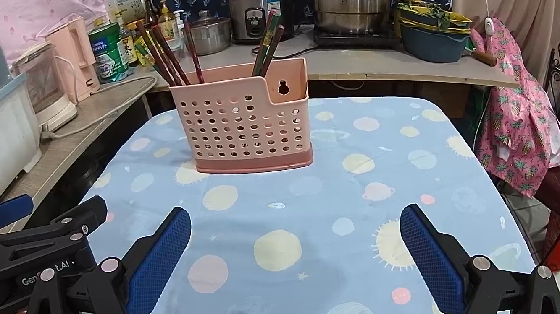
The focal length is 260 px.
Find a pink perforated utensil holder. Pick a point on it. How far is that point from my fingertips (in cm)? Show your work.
Where the fingertips would meet: at (298, 209), depth ≈ 12.9 cm
Pink perforated utensil holder: at (243, 123), depth ≈ 34.0 cm
Forward = object depth − fingertip depth = 34.0 − 12.9 = 21.1 cm
Right of the fingertips ≈ -7.0 cm
Down from the fingertips ≈ -5.5 cm
Straight-line distance = √(forward² + right² + down²) = √(21.1² + (-7.0)² + (-5.5)²) = 22.9 cm
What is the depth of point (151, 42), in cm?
27.9
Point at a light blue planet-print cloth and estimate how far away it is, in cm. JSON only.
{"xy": [316, 190], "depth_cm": 33.8}
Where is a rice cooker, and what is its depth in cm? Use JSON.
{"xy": [258, 7], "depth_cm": 79.9}
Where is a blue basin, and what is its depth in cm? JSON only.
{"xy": [432, 40], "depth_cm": 61.8}
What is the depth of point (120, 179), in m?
0.381
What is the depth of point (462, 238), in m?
0.241
